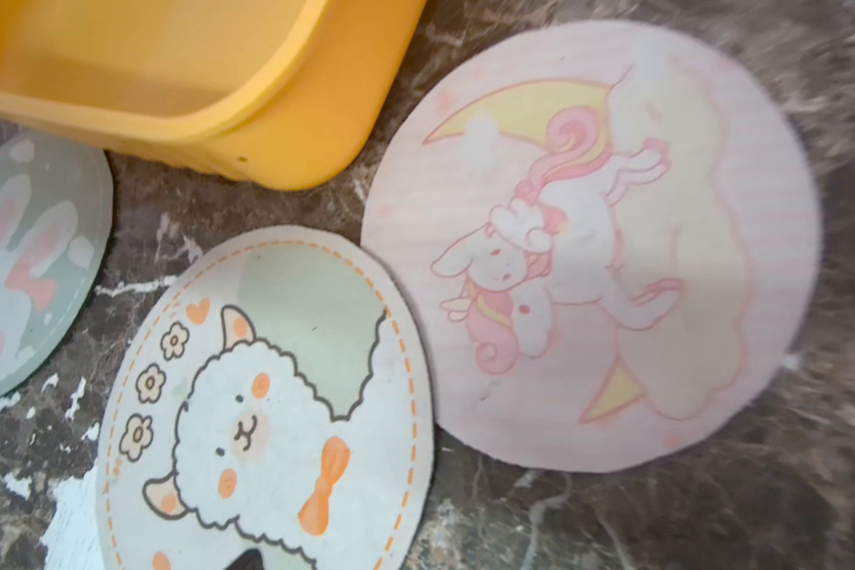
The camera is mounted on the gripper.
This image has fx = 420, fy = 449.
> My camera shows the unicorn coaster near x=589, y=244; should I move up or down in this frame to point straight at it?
Up from the camera's view.
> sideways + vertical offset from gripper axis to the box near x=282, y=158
You'd move 8.0 cm left and 5.7 cm up.
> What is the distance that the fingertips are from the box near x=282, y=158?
About 15.2 cm.
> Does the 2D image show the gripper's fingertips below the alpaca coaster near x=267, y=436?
Yes.
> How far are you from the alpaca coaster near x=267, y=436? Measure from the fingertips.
approx 12.9 cm
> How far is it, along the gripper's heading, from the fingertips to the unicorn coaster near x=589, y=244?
9.6 cm ahead.
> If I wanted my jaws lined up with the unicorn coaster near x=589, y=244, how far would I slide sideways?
About 4.7 cm right, I think.
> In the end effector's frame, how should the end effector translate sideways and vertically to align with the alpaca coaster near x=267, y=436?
Shift 9.1 cm left and 4.9 cm down.
